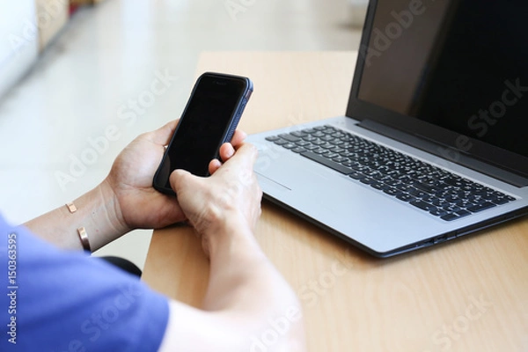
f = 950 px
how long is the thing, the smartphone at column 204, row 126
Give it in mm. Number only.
143
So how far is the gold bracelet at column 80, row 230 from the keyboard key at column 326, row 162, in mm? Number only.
276
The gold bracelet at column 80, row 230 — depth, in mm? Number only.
1012
